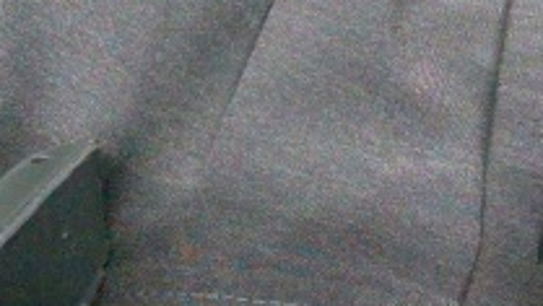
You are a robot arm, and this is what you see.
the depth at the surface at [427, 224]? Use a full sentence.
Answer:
Relative to the camera, the surface at [427, 224] sits at a depth of 10.5 cm.
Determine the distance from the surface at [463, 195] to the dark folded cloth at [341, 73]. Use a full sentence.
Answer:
The surface at [463, 195] and the dark folded cloth at [341, 73] are 3.4 cm apart.
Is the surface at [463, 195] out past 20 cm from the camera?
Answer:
No.
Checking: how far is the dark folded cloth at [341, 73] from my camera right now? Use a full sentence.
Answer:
The distance between the camera and the dark folded cloth at [341, 73] comes out to 11.5 cm.
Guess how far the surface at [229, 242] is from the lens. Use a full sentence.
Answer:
In camera coordinates, the surface at [229, 242] has a depth of 10.9 cm.
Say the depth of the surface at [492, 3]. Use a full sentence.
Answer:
The distance from the camera to the surface at [492, 3] is 12.6 cm.
